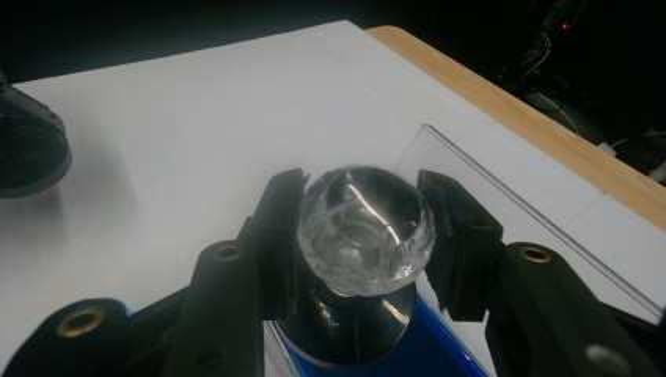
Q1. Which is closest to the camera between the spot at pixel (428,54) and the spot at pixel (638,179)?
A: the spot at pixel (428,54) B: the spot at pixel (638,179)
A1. B: the spot at pixel (638,179)

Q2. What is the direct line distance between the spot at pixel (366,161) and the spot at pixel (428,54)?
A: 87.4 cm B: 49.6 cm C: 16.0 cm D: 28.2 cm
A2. D: 28.2 cm

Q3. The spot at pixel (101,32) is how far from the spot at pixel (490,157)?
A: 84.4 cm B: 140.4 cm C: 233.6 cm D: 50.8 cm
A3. D: 50.8 cm

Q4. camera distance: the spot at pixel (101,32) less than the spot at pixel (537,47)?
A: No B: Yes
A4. B: Yes

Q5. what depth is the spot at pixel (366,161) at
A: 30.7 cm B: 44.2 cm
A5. A: 30.7 cm

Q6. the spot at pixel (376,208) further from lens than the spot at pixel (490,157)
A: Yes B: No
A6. B: No

